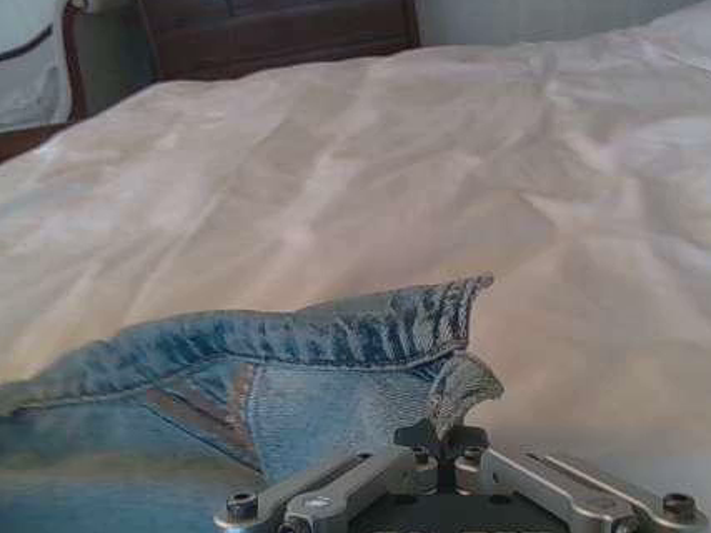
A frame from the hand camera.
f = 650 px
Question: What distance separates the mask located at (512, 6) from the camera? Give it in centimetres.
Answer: I can't see the mask here.

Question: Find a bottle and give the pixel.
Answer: There isn't a bottle in this view.

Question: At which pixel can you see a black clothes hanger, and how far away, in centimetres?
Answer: No black clothes hanger in view, so I can't say.

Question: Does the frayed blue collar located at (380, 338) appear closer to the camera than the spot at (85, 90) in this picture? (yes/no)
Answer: Yes

